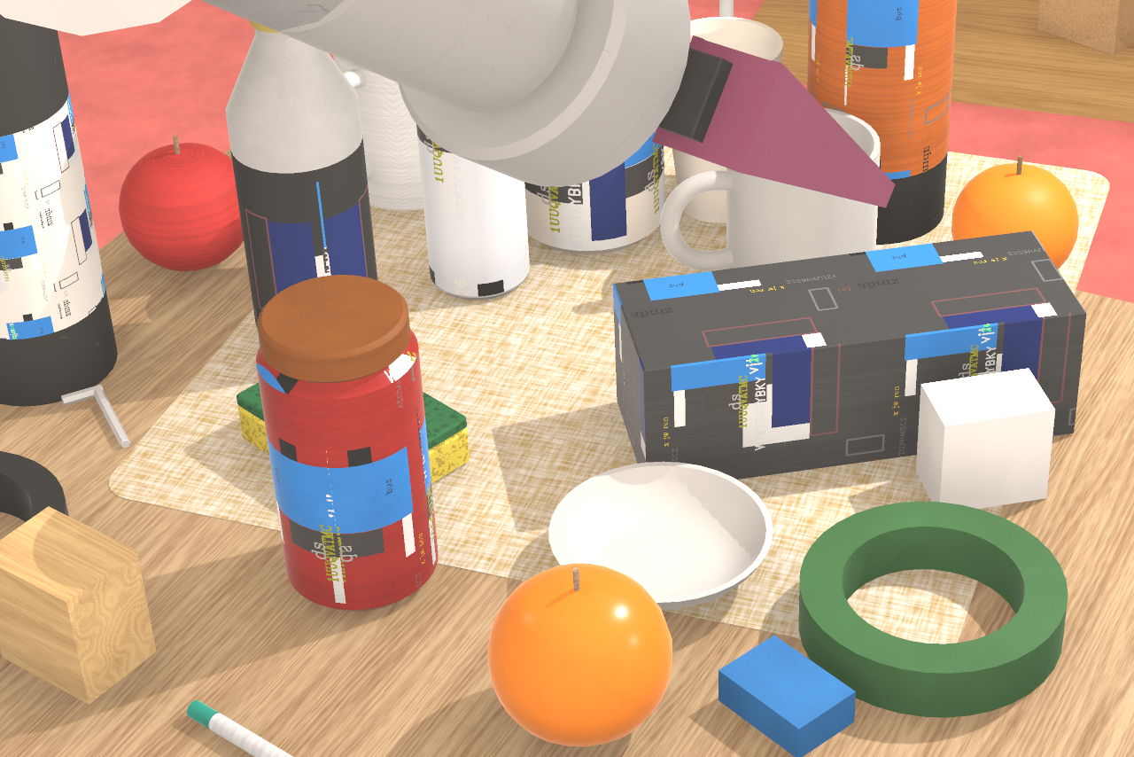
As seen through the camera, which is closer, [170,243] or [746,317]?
[746,317]

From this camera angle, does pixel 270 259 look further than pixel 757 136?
Yes

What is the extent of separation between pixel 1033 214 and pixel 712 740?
0.367m

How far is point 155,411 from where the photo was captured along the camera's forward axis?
1.118 meters

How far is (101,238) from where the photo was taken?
2.494 m

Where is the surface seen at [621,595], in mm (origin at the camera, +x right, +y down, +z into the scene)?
(21, 85, 889)

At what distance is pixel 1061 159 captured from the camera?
2.548m

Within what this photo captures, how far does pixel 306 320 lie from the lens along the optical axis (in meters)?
0.927

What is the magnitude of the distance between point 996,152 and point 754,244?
1.485m

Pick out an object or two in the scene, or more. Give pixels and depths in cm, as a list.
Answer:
- jar (347, 441): 92.8 cm
- bowl (665, 529): 101.8 cm

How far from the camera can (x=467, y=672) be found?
953 millimetres

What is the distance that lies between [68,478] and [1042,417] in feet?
1.489

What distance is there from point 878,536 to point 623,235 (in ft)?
0.964

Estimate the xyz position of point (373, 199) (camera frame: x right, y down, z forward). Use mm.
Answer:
(-108, -100, 1270)

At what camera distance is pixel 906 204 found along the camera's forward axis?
3.952 ft

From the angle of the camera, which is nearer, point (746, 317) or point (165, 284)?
point (746, 317)

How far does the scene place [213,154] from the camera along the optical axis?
1.203 meters

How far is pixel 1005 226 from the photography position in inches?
44.94
